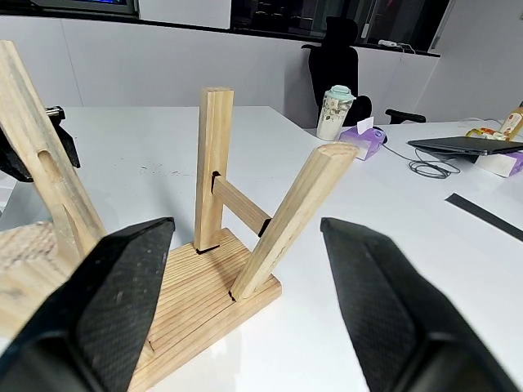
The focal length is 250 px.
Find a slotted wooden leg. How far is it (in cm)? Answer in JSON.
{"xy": [329, 161], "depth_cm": 13.0}
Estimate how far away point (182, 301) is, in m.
0.267
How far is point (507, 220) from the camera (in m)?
0.520
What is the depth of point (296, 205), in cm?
15.2
